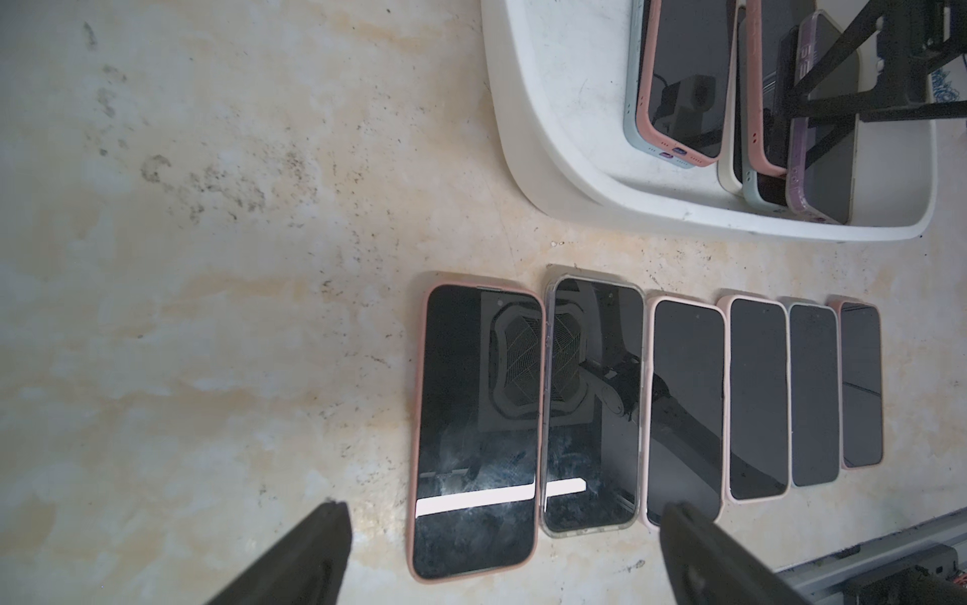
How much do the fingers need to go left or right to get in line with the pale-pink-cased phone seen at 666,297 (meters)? It comes to 0.122 meters to the right.
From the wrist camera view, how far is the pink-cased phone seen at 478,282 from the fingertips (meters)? About 0.117 meters straight-line.
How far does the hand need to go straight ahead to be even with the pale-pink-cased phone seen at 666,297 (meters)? 0.156 meters or so.
